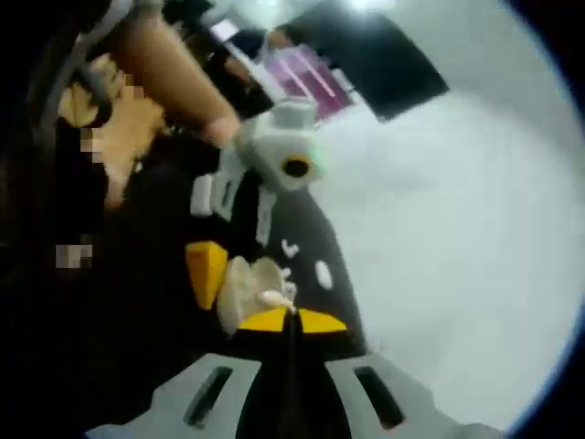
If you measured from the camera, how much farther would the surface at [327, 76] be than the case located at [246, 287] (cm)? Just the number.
47.4
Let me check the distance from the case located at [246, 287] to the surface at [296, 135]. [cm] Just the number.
12.9
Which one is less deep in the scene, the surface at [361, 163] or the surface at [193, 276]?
surface at [193, 276]
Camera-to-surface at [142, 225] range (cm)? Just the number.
11.1
